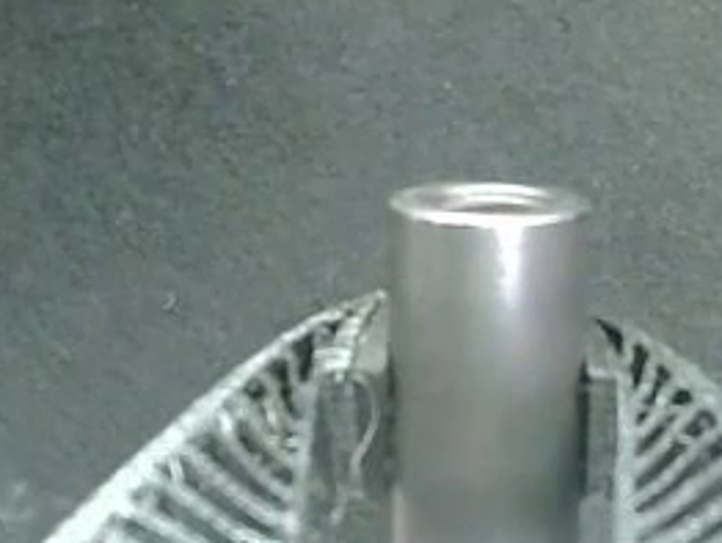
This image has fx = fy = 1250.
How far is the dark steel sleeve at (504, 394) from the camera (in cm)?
12.0
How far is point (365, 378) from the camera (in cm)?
12.1
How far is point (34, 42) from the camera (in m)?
0.278
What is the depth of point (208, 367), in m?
0.263
